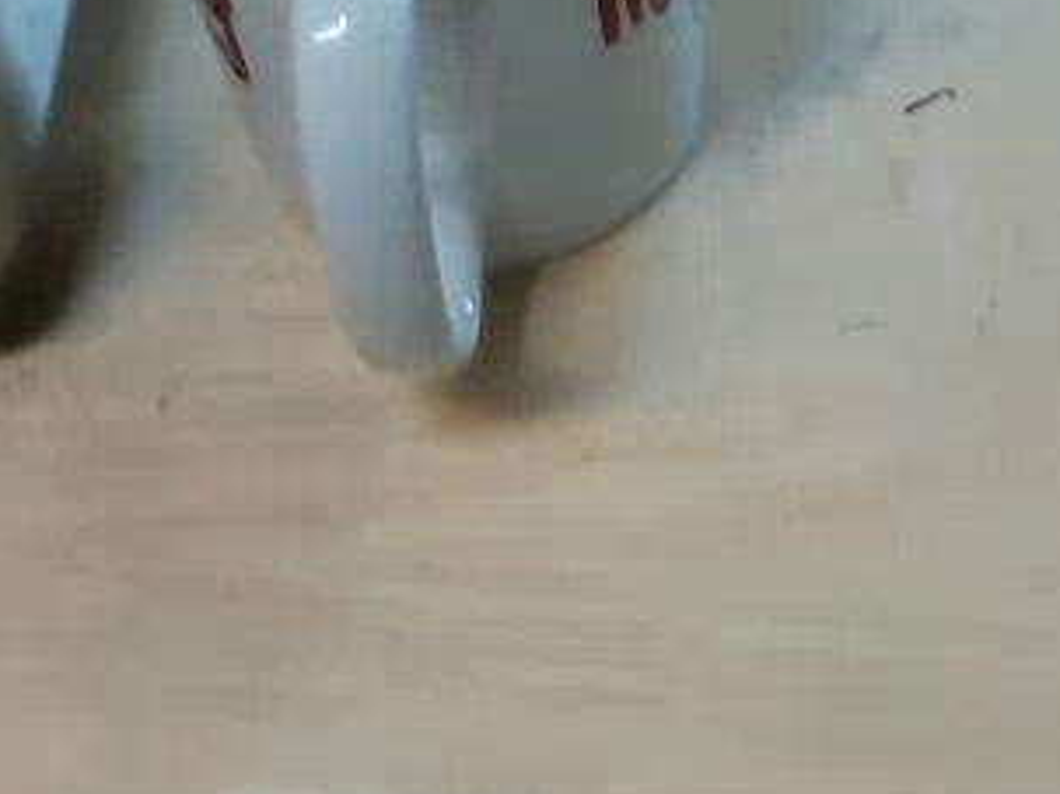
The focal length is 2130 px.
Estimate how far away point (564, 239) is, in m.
0.360
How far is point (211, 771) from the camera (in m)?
0.320
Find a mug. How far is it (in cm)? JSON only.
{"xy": [453, 15], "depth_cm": 30.7}
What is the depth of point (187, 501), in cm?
34.5
